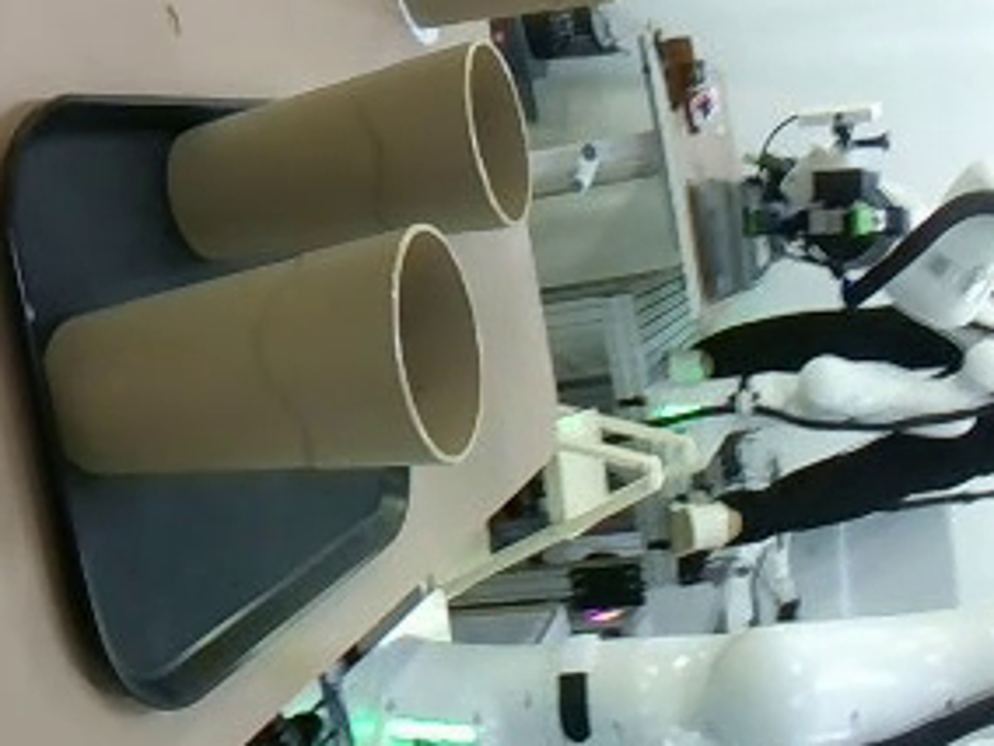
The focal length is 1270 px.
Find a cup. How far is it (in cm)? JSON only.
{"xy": [418, 138], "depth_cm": 51.6}
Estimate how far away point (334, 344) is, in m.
0.414
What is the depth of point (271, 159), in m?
0.544
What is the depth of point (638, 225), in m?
2.445
